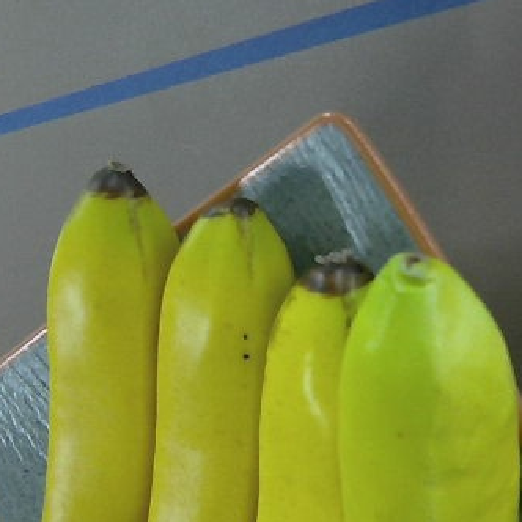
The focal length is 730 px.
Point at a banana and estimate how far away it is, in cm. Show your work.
Pixel: (117, 244)
Endpoints: (51, 393), (153, 405)
Size in pixels = √((153 - 51)² + (405 - 393)²) = 103 px
Physical size ≈ 2.7 cm
Distance from the camera = focal length · physical size / size in pixels = 730 · 2.7 / 103 = 19.1 cm
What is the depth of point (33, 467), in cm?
25.9
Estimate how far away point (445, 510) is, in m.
0.140
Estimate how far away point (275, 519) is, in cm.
16.3
